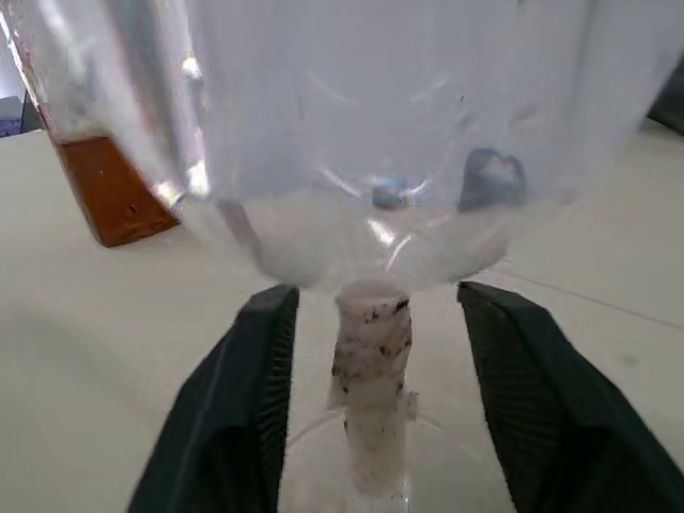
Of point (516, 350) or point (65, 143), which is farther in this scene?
point (65, 143)

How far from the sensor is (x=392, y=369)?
3.66 inches

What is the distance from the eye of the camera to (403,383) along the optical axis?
0.099m

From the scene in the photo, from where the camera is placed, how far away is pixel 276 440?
0.225 feet

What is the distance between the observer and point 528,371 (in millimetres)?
66

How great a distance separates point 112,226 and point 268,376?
23.6cm

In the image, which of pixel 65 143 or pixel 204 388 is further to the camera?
pixel 65 143

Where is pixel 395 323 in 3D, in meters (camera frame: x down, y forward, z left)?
(0.014, 0.086, -0.013)

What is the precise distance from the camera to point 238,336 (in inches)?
2.78

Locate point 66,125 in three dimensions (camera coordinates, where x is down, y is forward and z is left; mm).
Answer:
(-71, 233, 149)

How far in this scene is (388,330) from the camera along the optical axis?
0.087 m

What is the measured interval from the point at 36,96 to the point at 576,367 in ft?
0.902

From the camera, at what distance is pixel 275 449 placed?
0.068 meters

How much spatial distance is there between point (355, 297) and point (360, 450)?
1.82 inches

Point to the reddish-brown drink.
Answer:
[110, 188]

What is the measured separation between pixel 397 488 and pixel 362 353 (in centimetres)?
4.6

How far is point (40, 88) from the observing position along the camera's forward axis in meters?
0.224
